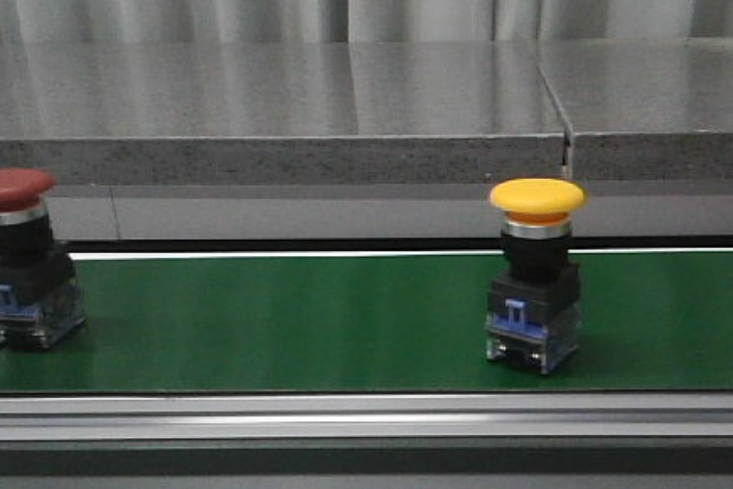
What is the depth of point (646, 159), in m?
0.639
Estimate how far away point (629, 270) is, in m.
0.444
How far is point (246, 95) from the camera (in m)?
1.280
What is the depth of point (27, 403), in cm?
34.7
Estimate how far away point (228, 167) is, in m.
0.654
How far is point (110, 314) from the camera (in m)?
0.410
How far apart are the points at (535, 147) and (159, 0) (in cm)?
87.2
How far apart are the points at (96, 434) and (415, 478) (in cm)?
14.4
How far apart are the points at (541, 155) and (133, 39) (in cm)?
88.3
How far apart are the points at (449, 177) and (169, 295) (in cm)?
29.4
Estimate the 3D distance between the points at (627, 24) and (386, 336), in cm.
103.0
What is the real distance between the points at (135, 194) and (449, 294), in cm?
37.7
